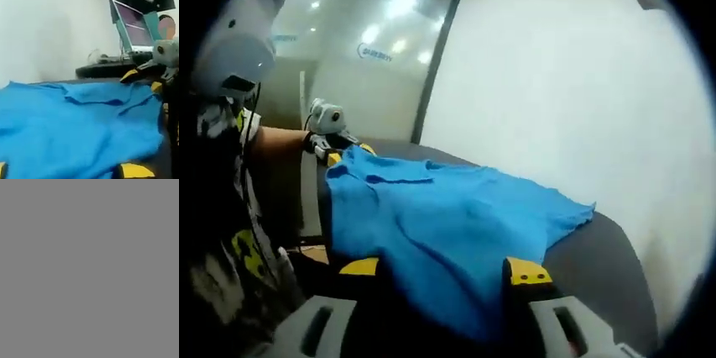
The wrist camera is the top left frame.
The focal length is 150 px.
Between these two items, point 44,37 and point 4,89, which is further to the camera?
point 44,37

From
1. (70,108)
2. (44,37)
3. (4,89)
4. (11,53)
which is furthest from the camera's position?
(44,37)

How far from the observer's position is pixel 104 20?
2136 millimetres

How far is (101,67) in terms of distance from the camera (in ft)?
4.494

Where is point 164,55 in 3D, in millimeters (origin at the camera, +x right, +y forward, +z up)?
(203, 366, 90)

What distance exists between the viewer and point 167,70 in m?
0.368

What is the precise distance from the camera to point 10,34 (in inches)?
29.08

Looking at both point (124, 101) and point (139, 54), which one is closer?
point (124, 101)

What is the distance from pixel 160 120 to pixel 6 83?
75.9 centimetres

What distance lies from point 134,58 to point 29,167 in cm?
58.9

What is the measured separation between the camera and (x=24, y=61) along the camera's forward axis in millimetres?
844

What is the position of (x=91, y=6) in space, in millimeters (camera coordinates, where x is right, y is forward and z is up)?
(68, 1767, 1065)

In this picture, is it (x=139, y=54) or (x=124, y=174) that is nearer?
(x=124, y=174)

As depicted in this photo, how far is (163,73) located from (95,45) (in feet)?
5.060

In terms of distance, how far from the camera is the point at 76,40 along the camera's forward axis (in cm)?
144.1

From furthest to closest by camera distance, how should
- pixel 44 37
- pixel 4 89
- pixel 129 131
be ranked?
pixel 44 37
pixel 4 89
pixel 129 131

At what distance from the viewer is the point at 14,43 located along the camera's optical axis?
0.767 meters

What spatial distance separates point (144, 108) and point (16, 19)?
860 millimetres

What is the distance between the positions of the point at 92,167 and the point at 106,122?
97 mm

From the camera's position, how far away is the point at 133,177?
8.6cm

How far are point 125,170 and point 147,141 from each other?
0.064 meters

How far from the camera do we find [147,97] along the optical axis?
0.296 meters

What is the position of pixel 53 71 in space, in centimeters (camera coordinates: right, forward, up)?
(-26.8, 111.7, 13.7)
